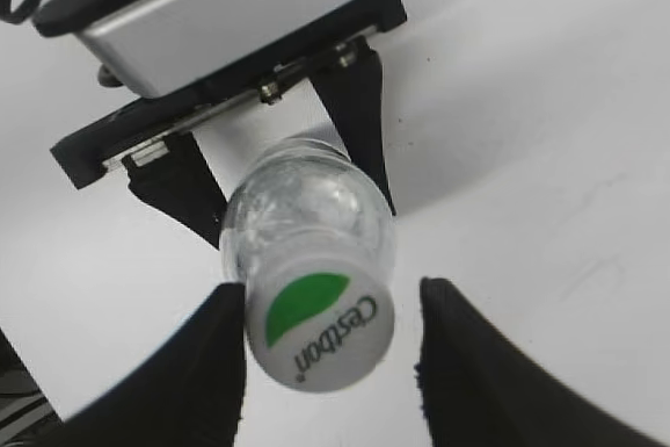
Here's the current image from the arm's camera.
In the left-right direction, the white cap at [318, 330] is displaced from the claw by 0.4 cm left.
